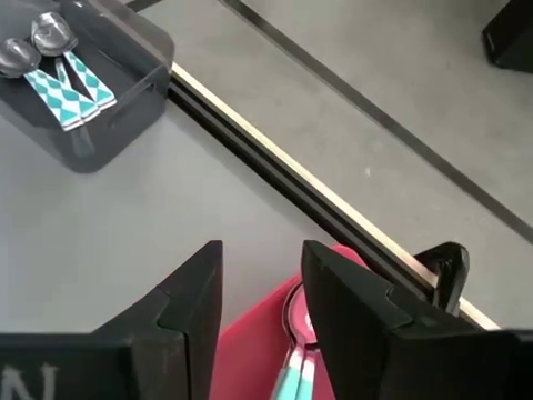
The fingertips would draw even with the red bin at pixel x=244, y=350 after a forward move of 132 mm.
I need to move sideways to line up with the dark grey bin at pixel x=122, y=106, and the move is 104 mm left.
Distance from the claw tips to the teal-handled spoon at pixel x=293, y=376 is estimated at 190 mm.
The left/right displacement of the red bin at pixel x=244, y=350 relative to the tool tip is 5 mm left.
